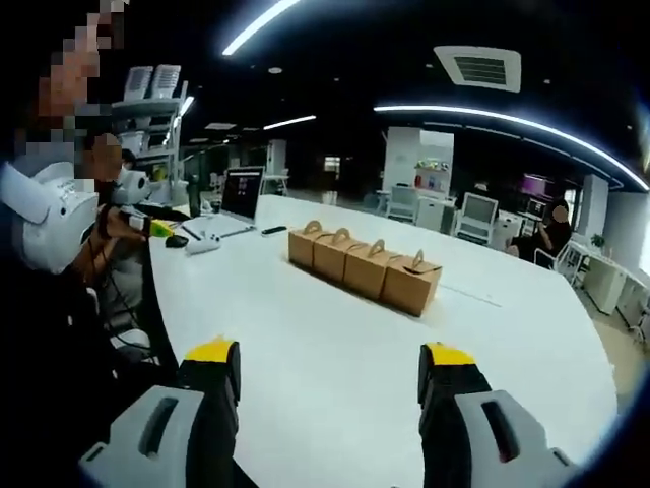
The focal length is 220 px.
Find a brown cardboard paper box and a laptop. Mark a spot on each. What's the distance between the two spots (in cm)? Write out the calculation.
Brown cardboard paper box: pixel (330, 248), depth ≈ 49.6 cm
Laptop: pixel (242, 187), depth ≈ 91.1 cm
Gap in the image plane ≈ 49.1 cm
Depth gap = 91.1 - 49.6 = 41.5 cm
Total distance = √(gap in the image plane² + depth gap²) = √(49.1² + 41.5²) = 64.3 cm
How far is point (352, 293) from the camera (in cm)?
46.8
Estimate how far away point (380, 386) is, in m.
0.240
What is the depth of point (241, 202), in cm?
91.3
